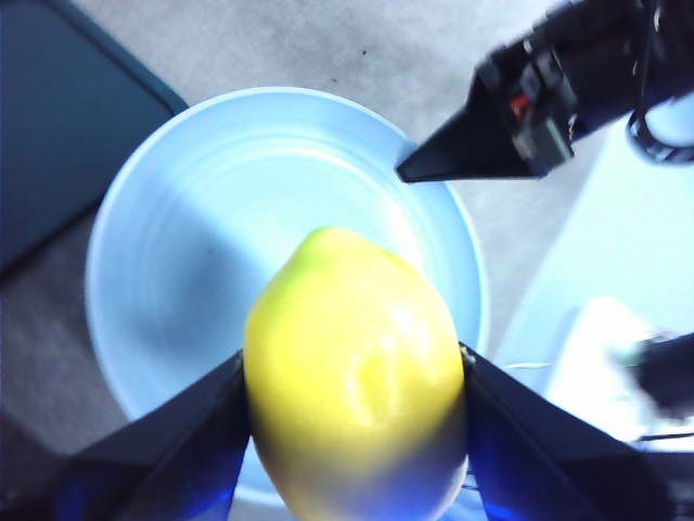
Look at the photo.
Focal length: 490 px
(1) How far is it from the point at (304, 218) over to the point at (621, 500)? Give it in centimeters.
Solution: Just about 23.6 cm.
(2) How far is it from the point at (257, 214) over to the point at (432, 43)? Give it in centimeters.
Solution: Just about 32.4 cm.
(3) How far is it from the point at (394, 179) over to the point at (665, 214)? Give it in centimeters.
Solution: Just about 37.4 cm.
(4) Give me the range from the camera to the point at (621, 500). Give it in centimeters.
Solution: I'd estimate 6.9 cm.
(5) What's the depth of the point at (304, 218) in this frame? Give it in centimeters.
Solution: It's 28.7 cm away.
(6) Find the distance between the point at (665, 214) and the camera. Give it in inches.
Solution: Roughly 20.4 in.
